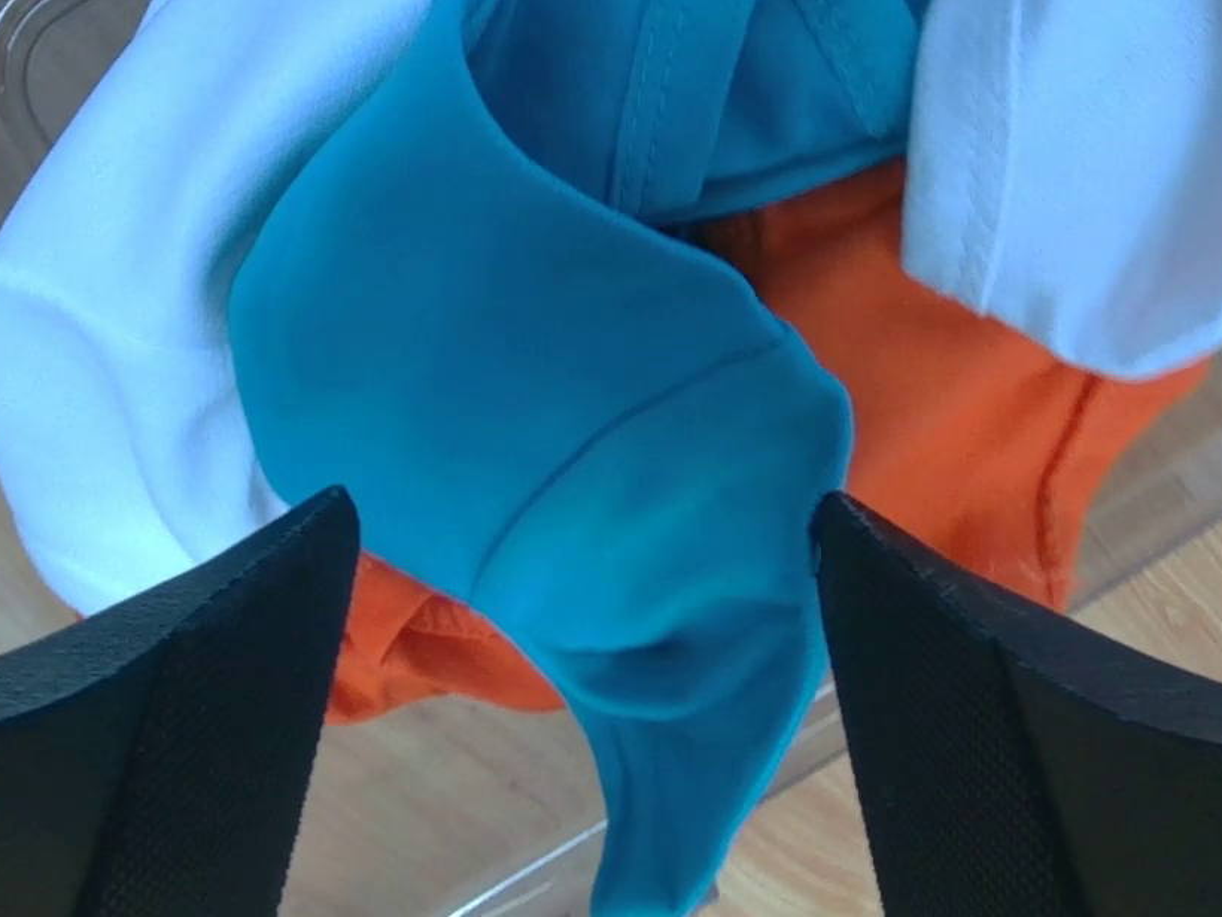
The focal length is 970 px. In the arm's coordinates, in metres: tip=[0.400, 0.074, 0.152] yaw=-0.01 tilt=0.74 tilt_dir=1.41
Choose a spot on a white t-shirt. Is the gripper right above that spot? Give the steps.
White t-shirt: pixel (1191, 90)
Spot straight below the gripper: (580, 501)
Gap right in the image ~ 0.082 m
Gap up in the image ~ 0.064 m
Image right, in the arm's axes = (cos(yaw), sin(yaw)) = (cos(-0.01), sin(-0.01)) = (1.000, -0.010)
Image up, in the arm's axes = (-sin(yaw), cos(yaw)) = (0.010, 1.000)
Move = gap right * image right + gap up * image up = 0.082 * (1.000, -0.010) + 0.064 * (0.010, 1.000) = (0.083, 0.063) m
Target = tip + move = (0.400, 0.074) + (0.083, 0.063) = (0.483, 0.137) m
Distance to move = sqrt(0.083**2 + 0.063**2) = 0.104 m
Lined up (within 0.02 m)? 0.104 >= 0.02, so no
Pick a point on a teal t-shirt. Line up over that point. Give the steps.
Teal t-shirt: pixel (564, 358)
Spot straight below the gripper: (580, 501)
Gap right in the image ~ -0.003 m
Gap up in the image ~ 0.024 m
Image right, in the arm's axes = (cos(yaw), sin(yaw)) = (cos(-0.01), sin(-0.01)) = (1.000, -0.010)
Image up, in the arm's axes = (-sin(yaw), cos(yaw)) = (0.010, 1.000)
Move = gap right * image right + gap up * image up = -0.003 * (1.000, -0.010) + 0.024 * (0.010, 1.000) = (-0.003, 0.024) m
Target = tip + move = (0.400, 0.074) + (-0.003, 0.024) = (0.397, 0.098) m
Distance to move = sqrt((-0.003)**2 + 0.024**2) = 0.024 m
Lined up to begin with (within 0.02 m)? 0.024 >= 0.02, so no
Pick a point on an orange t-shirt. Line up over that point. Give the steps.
Orange t-shirt: pixel (967, 403)
Spot straight below the gripper: (580, 501)
Gap right in the image ~ 0.069 m
Gap up in the image ~ 0.015 m
Image right, in the arm's axes = (cos(yaw), sin(yaw)) = (cos(-0.01), sin(-0.01)) = (1.000, -0.010)
Image up, in the arm's axes = (-sin(yaw), cos(yaw)) = (0.010, 1.000)
Move = gap right * image right + gap up * image up = 0.069 * (1.000, -0.010) + 0.015 * (0.010, 1.000) = (0.069, 0.014) m
Target = tip + move = (0.400, 0.074) + (0.069, 0.014) = (0.469, 0.088) m
Distance to move = sqrt(0.069**2 + 0.014**2) = 0.070 m
Lined up to begin with (within 0.02 m)? 0.070 >= 0.02, so no
